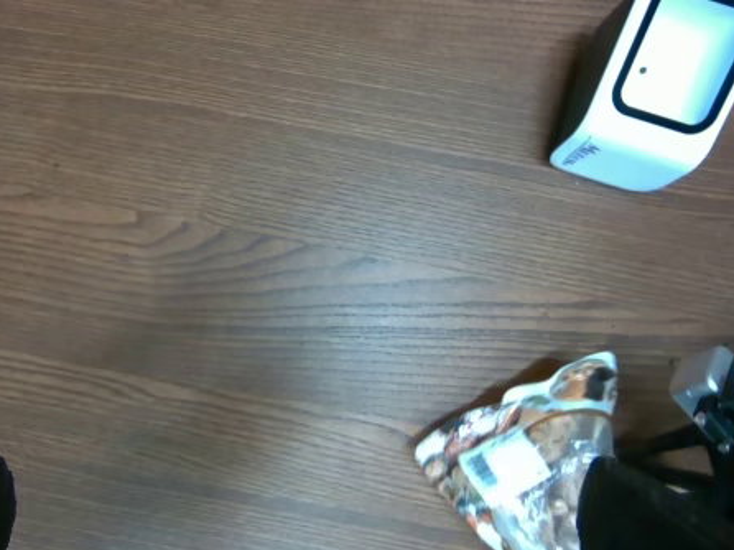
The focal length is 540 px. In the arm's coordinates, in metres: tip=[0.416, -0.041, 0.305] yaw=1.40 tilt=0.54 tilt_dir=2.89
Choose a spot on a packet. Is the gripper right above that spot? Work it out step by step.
Packet: at (504, 458)
Going straight down, the gripper lands at: (266, 376)
Offset right in the picture ≈ 0.169 m
Offset up in the picture ≈ -0.054 m
Picture right, in the arm's axes = (cos(yaw), sin(yaw)) = (cos(1.40), sin(1.40)) = (0.170, 0.985)
Picture up, in the arm's axes = (-sin(yaw), cos(yaw)) = (-0.985, 0.170)
Move = offset right × picture right + offset up × picture up = 0.169 × (0.170, 0.985) + (-0.054) × (-0.985, 0.170) = (0.082, 0.157) m
Target = tip + move = (0.416, -0.041) + (0.082, 0.157) = (0.498, 0.116) m
Length of the move = √(0.082² + 0.157²) = 0.177 m
Lined up (within 0.02 m)? 0.177 ≥ 0.02, so no
